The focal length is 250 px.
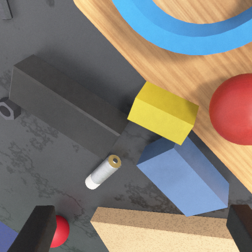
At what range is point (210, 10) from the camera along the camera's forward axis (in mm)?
133

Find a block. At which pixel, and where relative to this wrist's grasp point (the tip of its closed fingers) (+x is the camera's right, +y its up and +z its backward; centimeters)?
(185, 175), offset (3.5, 0.8, -5.7)

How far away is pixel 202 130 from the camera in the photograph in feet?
0.588

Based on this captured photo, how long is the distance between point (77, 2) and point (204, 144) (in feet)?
0.434

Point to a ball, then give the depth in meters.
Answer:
(248, 109), 0.118 meters

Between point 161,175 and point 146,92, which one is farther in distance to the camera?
point 161,175

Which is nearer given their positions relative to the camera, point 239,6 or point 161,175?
point 239,6

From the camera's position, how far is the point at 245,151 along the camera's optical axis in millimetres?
176

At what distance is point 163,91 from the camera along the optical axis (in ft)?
0.553

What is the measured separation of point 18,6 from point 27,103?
2.71 inches

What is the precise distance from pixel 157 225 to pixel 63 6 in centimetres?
20.6

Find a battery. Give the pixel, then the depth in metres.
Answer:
(103, 171), 0.227 metres

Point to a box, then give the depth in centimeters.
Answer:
(160, 232), 23.8 centimeters

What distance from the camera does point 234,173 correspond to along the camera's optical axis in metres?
0.191

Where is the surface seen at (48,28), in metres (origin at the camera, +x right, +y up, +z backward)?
(-0.055, 0.069, -0.177)

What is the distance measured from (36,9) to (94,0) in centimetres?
4.6

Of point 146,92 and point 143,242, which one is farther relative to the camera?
point 143,242

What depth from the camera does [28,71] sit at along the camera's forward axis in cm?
18.0

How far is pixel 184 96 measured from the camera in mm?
168

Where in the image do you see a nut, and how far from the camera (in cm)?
(10, 106), 23.0 cm

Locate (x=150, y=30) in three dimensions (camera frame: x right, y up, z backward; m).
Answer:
(0.013, 0.049, -0.127)

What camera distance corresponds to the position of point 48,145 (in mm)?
259
